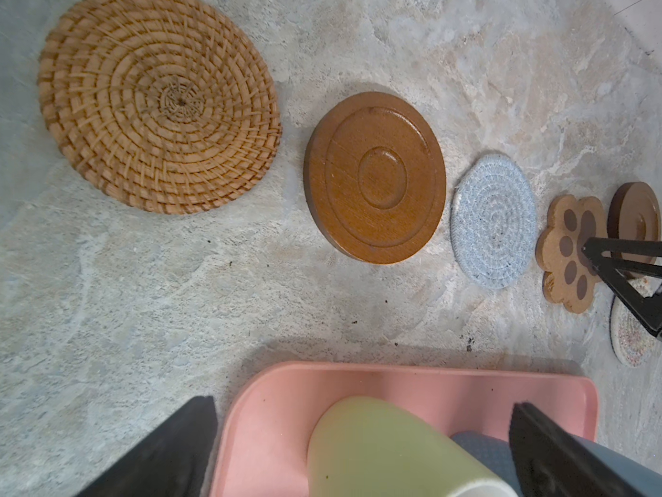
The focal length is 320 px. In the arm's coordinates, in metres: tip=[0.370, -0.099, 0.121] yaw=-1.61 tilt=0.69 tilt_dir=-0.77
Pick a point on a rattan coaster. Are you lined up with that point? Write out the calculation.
Rattan coaster: pixel (158, 97)
Spot straight below the gripper: (269, 323)
Offset right in the image ≈ -0.059 m
Offset up in the image ≈ 0.115 m
Image right, in the arm's axes = (cos(yaw), sin(yaw)) = (cos(-1.61), sin(-1.61)) = (-0.039, -0.999)
Image up, in the arm's axes = (-sin(yaw), cos(yaw)) = (0.999, -0.039)
Move = offset right * image right + offset up * image up = -0.059 * (-0.039, -0.999) + 0.115 * (0.999, -0.039) = (0.117, 0.054) m
Goal = tip + move = (0.370, -0.099) + (0.117, 0.054) = (0.487, -0.045) m
Distance to move = sqrt(0.117^2 + 0.054^2) = 0.129 m
Lined up (within 0.02 m)? 0.129 >= 0.02, so no
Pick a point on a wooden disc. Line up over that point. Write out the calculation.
Wooden disc: pixel (374, 171)
Spot straight below the gripper: (269, 323)
Offset right in the image ≈ 0.068 m
Offset up in the image ≈ 0.091 m
Image right, in the arm's axes = (cos(yaw), sin(yaw)) = (cos(-1.61), sin(-1.61)) = (-0.039, -0.999)
Image up, in the arm's axes = (-sin(yaw), cos(yaw)) = (0.999, -0.039)
Move = offset right * image right + offset up * image up = 0.068 * (-0.039, -0.999) + 0.091 * (0.999, -0.039) = (0.088, -0.071) m
Goal = tip + move = (0.370, -0.099) + (0.088, -0.071) = (0.458, -0.170) m
Distance to move = sqrt(0.088^2 + (-0.071)^2) = 0.113 m
Already lined up (within 0.02 m)? 0.113 >= 0.02, so no
